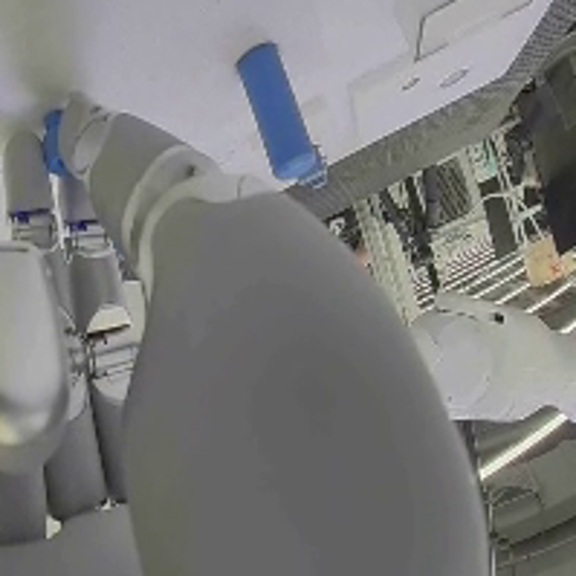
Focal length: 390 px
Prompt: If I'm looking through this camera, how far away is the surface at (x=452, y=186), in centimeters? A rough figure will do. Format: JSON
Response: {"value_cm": 269}

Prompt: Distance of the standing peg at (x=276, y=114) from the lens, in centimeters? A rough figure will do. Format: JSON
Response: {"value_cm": 13}

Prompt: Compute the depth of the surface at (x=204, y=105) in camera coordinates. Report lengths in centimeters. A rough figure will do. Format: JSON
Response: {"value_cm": 17}

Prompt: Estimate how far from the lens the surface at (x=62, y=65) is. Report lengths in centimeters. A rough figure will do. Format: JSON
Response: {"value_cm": 10}

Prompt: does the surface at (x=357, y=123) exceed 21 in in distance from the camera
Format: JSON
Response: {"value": false}

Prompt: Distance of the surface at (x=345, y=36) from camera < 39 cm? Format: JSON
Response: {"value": true}

